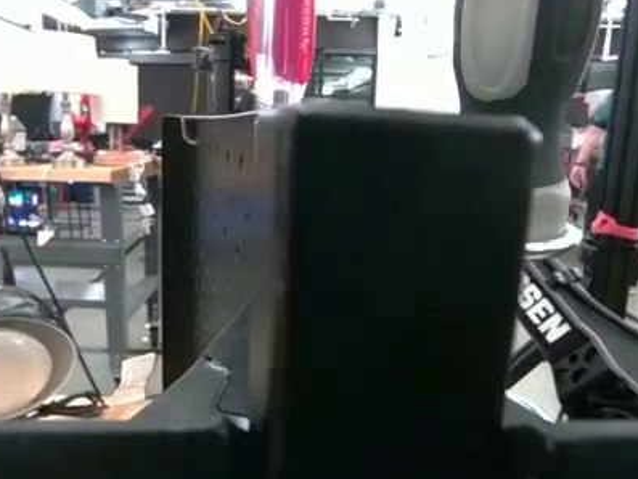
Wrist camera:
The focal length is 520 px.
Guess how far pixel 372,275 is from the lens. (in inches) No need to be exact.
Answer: 2
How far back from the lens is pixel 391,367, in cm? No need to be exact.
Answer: 6
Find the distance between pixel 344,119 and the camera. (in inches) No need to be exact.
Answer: 2
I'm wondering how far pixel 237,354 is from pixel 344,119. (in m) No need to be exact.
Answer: 0.04
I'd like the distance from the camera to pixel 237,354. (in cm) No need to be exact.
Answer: 7
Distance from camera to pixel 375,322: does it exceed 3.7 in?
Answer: Nope.
